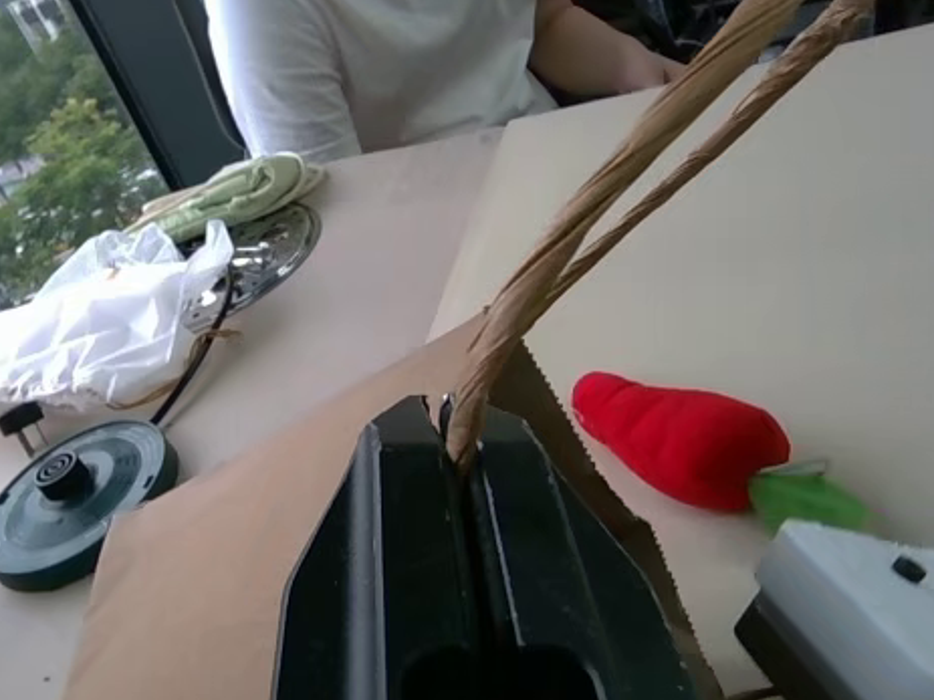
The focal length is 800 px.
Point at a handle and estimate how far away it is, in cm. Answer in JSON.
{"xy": [549, 279], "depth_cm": 7.5}
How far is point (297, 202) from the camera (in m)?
0.704
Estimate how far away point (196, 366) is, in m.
0.534
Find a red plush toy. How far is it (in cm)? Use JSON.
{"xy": [698, 444], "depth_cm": 28.9}
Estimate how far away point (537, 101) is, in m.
0.914
